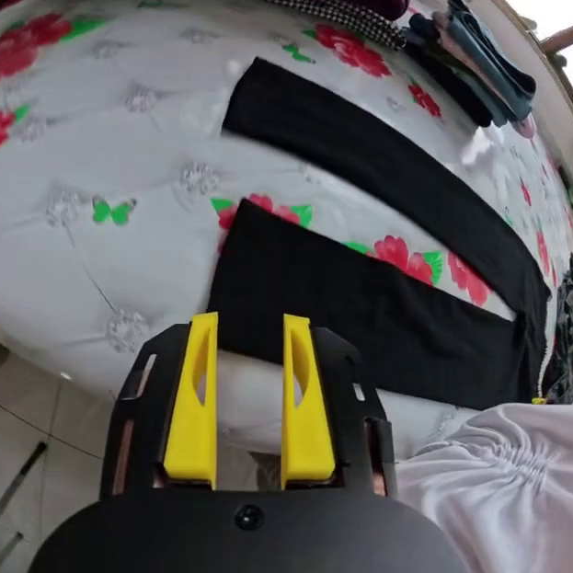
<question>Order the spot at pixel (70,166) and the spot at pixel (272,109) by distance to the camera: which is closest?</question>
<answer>the spot at pixel (70,166)</answer>
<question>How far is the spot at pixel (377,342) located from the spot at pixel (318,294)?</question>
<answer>0.093m</answer>
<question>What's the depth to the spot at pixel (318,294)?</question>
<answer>0.267m</answer>
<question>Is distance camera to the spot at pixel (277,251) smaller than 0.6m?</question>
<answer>yep</answer>
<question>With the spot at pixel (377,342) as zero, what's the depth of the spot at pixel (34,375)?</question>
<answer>0.465m</answer>
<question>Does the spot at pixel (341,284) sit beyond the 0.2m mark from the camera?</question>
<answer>yep</answer>
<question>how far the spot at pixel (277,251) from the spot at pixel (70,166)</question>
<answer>0.232m</answer>
